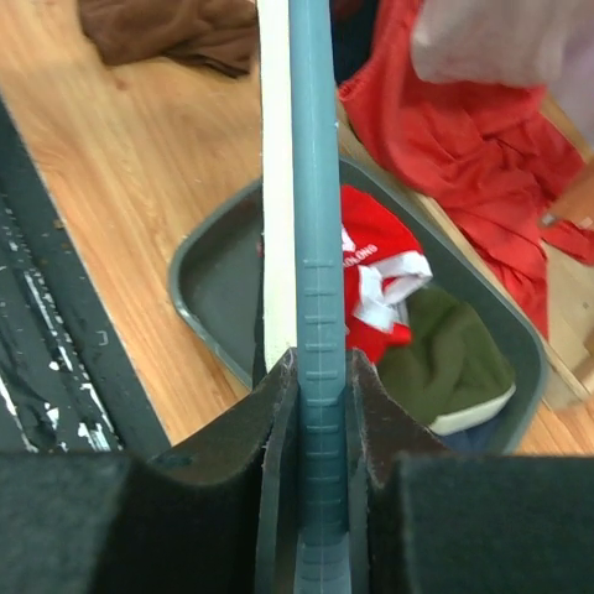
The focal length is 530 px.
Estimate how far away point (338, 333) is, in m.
0.12
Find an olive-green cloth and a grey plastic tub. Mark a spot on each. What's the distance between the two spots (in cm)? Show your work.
Olive-green cloth: pixel (447, 374), depth ≈ 49.1 cm
Grey plastic tub: pixel (213, 272), depth ≈ 53.4 cm
Offset across the image ≈ 24.5 cm
Depth offset = 53.4 - 49.1 = 4.3 cm
Distance = √(offset across the image² + depth offset²) = √(24.5² + 4.3²) = 24.9 cm
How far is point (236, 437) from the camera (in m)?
0.09
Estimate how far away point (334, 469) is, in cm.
11.5
